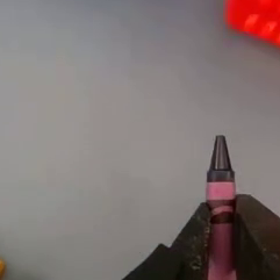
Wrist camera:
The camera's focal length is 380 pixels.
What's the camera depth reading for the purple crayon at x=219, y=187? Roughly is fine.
98 millimeters
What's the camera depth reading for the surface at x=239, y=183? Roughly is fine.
142 millimeters
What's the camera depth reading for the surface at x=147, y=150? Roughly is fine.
144 millimeters
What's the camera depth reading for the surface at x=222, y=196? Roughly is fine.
97 millimeters
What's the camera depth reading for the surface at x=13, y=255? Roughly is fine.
133 millimeters
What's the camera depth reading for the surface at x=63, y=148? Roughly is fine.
143 millimeters
